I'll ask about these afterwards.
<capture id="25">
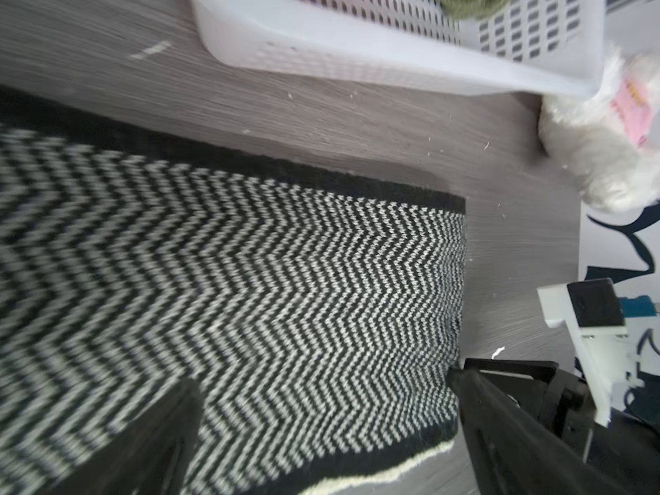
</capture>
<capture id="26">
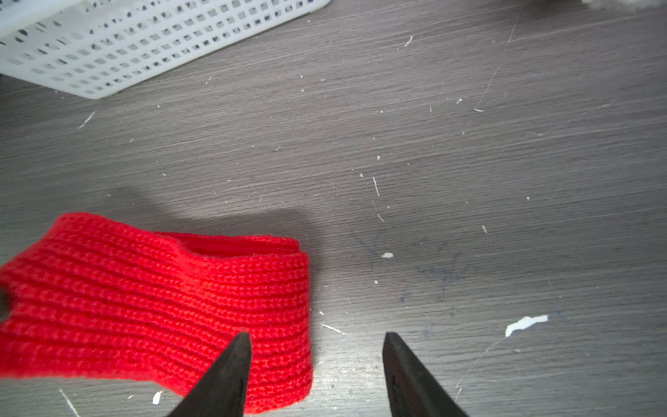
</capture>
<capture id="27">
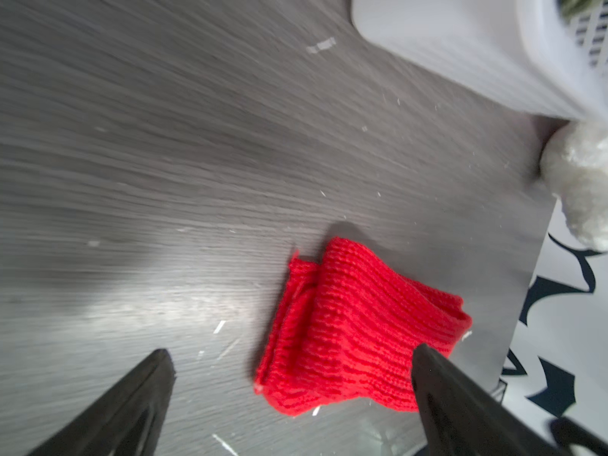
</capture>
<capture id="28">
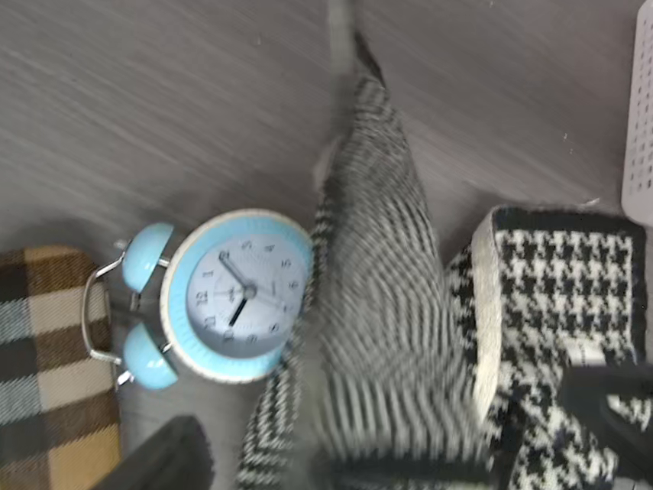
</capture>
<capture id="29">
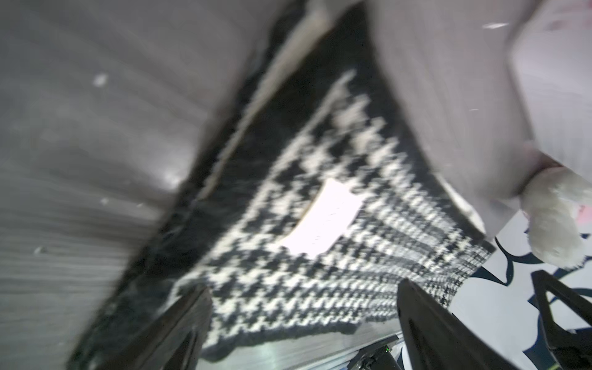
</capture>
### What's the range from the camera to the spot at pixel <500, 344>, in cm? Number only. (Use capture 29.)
56.2

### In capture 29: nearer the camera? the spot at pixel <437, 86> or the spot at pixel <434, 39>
spot at pixel <434, 39>

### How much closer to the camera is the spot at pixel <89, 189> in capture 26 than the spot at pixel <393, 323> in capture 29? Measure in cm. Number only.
22.3

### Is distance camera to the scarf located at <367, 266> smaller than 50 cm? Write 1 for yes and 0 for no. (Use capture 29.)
1

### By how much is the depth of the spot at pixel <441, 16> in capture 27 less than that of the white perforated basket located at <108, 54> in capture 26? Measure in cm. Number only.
7.4

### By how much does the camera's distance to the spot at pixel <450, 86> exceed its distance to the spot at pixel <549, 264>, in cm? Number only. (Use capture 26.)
2.7

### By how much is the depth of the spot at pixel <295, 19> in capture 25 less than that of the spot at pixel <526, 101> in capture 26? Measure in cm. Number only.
11.0

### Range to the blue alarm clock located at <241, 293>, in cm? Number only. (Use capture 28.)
29.2

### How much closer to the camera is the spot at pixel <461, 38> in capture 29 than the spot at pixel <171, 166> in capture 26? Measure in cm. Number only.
9.2

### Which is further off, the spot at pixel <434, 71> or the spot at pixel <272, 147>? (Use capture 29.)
spot at pixel <434, 71>

